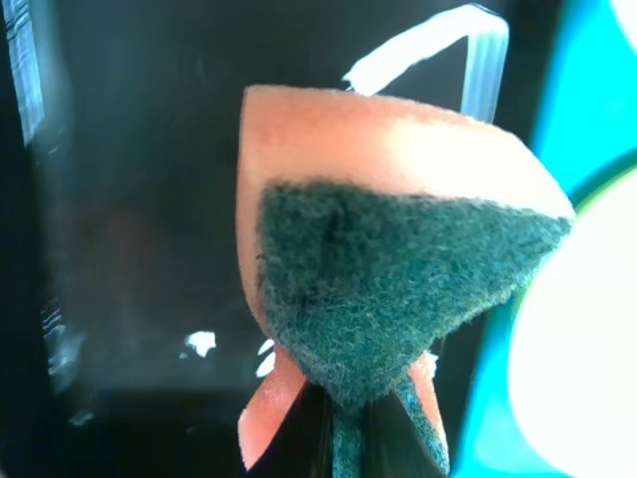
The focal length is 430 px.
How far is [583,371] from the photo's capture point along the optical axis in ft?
0.694

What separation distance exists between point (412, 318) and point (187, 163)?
0.431 feet

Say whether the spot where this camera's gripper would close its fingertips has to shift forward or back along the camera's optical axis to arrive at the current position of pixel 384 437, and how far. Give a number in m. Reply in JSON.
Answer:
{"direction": "back", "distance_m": 0.031}

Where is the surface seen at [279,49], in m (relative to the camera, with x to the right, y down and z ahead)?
(-0.014, -0.071, 0.162)

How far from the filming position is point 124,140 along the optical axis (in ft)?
0.565

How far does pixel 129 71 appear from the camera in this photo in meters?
0.164

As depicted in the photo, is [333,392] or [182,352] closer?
[333,392]

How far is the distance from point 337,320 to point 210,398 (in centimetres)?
16.4

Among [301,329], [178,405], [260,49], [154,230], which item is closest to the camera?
[301,329]

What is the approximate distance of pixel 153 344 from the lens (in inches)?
7.93

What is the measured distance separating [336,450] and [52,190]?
0.518 feet

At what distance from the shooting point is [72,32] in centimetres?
16.0

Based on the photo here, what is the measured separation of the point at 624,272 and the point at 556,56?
0.106 metres

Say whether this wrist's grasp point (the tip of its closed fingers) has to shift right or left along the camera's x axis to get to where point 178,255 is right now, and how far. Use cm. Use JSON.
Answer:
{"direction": "left", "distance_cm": 6.5}

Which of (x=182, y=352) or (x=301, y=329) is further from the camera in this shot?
(x=182, y=352)

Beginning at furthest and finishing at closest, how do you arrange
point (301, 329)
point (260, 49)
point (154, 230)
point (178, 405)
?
point (178, 405) > point (154, 230) > point (260, 49) > point (301, 329)

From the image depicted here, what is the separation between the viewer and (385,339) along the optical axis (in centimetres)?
7.3

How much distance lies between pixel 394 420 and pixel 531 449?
21.2cm

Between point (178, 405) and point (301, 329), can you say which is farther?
point (178, 405)

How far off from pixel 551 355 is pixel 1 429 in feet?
0.808

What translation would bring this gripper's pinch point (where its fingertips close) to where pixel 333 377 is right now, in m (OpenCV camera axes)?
(-0.003, -0.010, -0.020)

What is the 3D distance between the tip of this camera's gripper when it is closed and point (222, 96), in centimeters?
12.2

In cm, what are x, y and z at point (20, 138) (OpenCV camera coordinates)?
(-11.3, -3.8, 17.0)

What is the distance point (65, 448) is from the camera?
21.6 centimetres

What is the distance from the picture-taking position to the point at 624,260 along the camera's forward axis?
191mm

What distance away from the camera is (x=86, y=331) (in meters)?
0.198

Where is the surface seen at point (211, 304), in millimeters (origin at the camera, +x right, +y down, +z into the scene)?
(-47, 29, 196)
